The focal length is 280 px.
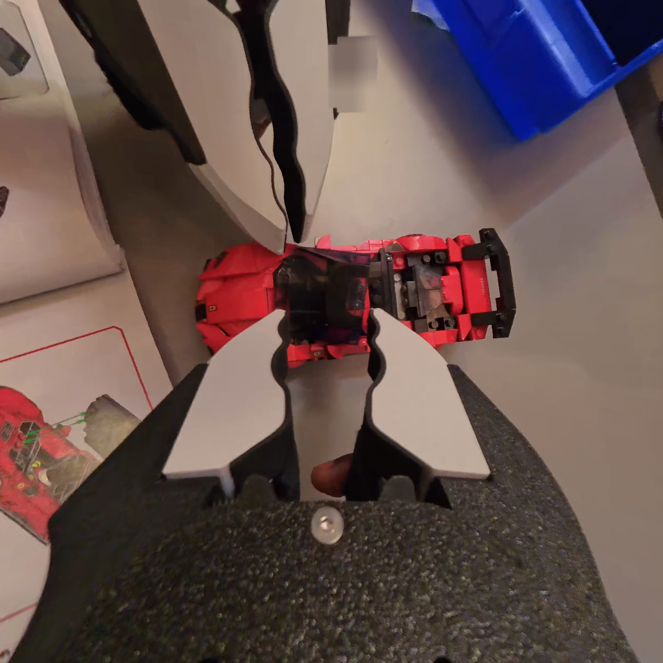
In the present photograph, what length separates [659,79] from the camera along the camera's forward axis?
0.25 metres

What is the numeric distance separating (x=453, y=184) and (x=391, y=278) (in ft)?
0.38

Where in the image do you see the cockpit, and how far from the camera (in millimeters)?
(320, 286), 143 millimeters

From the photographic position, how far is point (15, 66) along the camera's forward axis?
15.3 cm

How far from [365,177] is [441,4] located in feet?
0.43

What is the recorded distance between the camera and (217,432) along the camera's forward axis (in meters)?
0.07

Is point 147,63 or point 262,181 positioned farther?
point 262,181

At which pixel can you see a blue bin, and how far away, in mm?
(540, 62), 163 mm

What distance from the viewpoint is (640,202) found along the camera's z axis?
0.24 meters

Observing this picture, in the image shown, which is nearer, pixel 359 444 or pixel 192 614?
pixel 192 614

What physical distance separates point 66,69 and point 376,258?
0.687 feet

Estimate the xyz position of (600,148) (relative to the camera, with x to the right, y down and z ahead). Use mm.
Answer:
(228, -155, 236)

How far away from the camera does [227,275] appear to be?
146mm

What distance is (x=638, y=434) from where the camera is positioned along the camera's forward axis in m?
0.23

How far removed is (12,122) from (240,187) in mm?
146

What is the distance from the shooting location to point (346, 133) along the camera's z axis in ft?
0.63

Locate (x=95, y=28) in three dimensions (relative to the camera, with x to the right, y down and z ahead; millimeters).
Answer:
(-57, -74, 68)

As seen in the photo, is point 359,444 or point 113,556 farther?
point 359,444

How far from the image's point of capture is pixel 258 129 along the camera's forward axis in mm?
145
